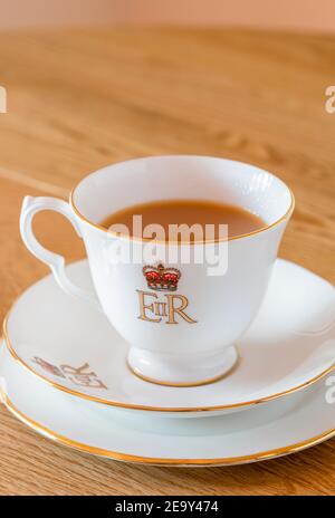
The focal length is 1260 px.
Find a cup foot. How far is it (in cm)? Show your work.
Pixel: (181, 366)
Opposite edges: (128, 366), (235, 365)
Size in pixels = sqrt((235 - 128)**2 + (366 - 365)**2) = 107 px
Physical size ~ 4.2 cm
Depth = focal length * physical size / size in pixels = 1260 * 4.2 / 107 = 49.5 cm
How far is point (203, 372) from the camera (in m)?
0.493
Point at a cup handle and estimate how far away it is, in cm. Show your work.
Pixel: (46, 253)
Opposite edges: (29, 197), (95, 308)
Size in pixels = sqrt((95 - 29)**2 + (308 - 197)**2) = 129 px
Physical size ~ 5.2 cm
Depth = focal length * physical size / size in pixels = 1260 * 5.2 / 129 = 50.8 cm
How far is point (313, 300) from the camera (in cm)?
53.1
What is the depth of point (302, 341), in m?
0.510
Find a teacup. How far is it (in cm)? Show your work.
Pixel: (163, 289)
Opposite edges: (92, 173), (239, 336)
Size in pixels = sqrt((239 - 92)**2 + (336 - 173)**2) = 219 px
Physical size ~ 8.5 cm
Depth = focal length * physical size / size in pixels = 1260 * 8.5 / 219 = 48.9 cm
